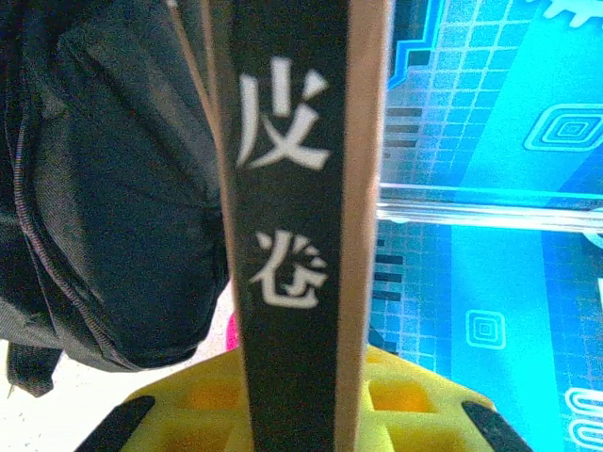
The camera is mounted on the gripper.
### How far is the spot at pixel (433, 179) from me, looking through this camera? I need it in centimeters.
77.9 centimeters

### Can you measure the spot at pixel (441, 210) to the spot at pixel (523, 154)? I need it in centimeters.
22.9 centimeters

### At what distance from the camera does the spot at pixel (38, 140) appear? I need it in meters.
0.208 meters

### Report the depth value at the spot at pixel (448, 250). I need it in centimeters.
83.7 centimeters

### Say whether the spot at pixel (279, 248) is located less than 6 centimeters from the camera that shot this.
yes

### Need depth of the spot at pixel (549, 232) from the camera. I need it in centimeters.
80.4 centimeters

